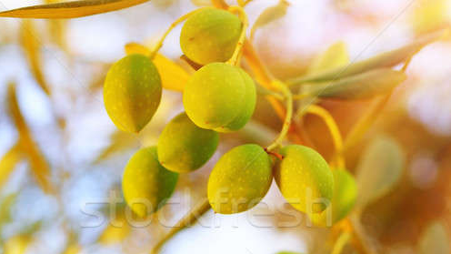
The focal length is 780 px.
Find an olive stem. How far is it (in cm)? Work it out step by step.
Location: (287, 115)
Endpoints: (279, 146), (285, 85)
Size in pixels = √((285 - 279)² + (146 - 85)²) = 61 px
Actual size ≈ 1.7 cm
Depth = focal length × actual size / size in pixels = 780 × 1.7 / 61 = 21.7 cm
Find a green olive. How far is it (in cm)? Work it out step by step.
Location: (132, 92)
Endpoints: (127, 131), (136, 54)
Size in pixels = √((136 - 127)² + (131 - 54)²) = 78 px
Actual size ≈ 2.1 cm
Depth = focal length × actual size / size in pixels = 780 × 2.1 / 78 = 21.0 cm
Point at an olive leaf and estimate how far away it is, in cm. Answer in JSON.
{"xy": [90, 5], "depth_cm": 19.5}
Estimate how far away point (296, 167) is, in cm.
20.4
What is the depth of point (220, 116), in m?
0.20
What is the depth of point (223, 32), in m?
0.20
